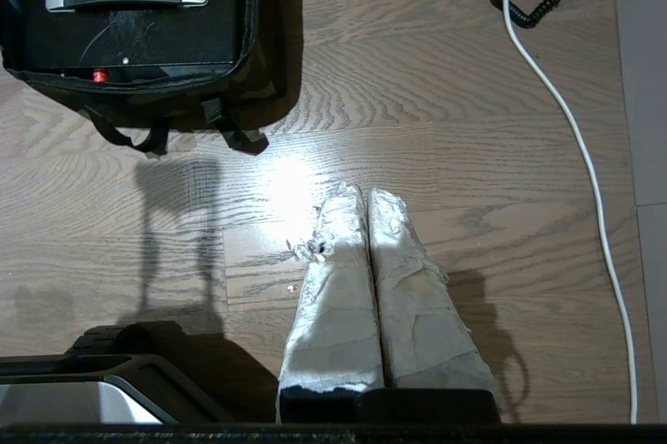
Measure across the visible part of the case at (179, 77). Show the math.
Real size ~ 36.0 cm
Edges: (15, 77), (301, 77)
Apparent size = 301 - 15 = 286 px
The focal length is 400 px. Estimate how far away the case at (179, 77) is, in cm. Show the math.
Depth = focal length * real size / apparent size = 400 * 36.0 / 286 = 50.3 cm
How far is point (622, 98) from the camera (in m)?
0.566
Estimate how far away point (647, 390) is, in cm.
55.2
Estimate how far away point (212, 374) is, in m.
0.596
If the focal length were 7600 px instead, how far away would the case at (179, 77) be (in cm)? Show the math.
Depth = focal length * real size / apparent size = 7600 * 36.0 / 286 = 956.6 cm
